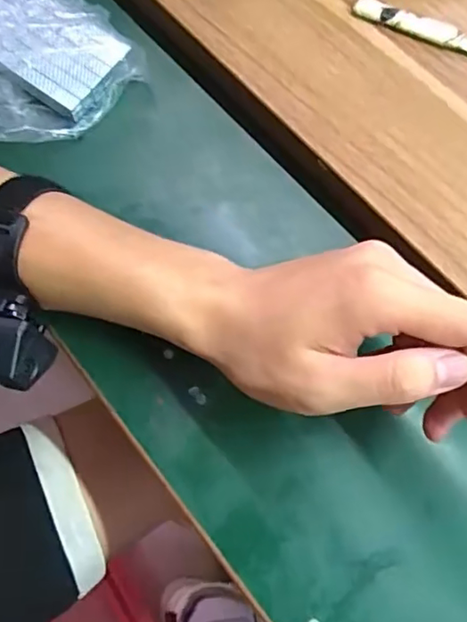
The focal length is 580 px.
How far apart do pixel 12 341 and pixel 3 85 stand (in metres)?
0.19

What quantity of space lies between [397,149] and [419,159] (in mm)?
14

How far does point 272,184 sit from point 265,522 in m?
0.19

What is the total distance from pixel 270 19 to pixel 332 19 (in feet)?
0.13

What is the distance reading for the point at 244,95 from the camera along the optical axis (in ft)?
1.15

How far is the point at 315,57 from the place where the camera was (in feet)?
1.15

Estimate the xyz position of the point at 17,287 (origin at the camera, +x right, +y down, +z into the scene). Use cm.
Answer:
(-11.0, -1.2, 29.0)

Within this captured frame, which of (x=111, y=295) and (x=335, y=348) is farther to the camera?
(x=111, y=295)

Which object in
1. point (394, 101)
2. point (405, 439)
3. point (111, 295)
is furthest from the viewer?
point (394, 101)

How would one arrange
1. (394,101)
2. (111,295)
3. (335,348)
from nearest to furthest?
1. (335,348)
2. (111,295)
3. (394,101)

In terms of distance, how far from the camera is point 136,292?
273 mm

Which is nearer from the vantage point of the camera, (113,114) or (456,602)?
(456,602)

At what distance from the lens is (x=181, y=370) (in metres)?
0.33

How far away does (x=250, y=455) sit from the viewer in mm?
314

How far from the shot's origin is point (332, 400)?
0.23 m

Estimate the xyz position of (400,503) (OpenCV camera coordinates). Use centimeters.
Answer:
(8.6, 9.9, 30.5)

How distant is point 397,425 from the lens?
0.31 metres

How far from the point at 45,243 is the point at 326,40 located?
0.715ft

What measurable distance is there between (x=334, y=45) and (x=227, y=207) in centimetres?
12.4

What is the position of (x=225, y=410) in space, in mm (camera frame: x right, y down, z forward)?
(-4, 54, 320)

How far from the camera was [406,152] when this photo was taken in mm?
335

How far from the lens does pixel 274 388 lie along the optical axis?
248mm

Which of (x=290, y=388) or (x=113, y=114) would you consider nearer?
(x=290, y=388)
